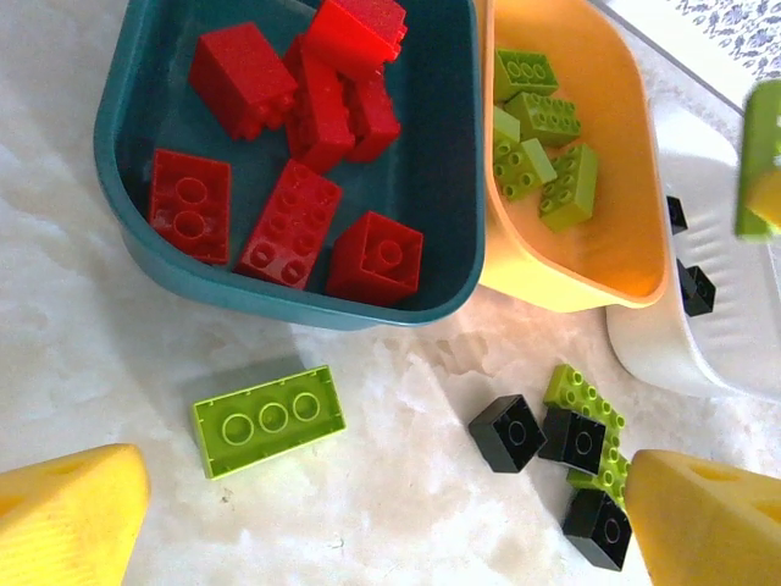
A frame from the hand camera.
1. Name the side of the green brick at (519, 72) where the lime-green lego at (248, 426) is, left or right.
left
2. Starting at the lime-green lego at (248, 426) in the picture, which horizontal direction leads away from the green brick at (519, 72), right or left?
left
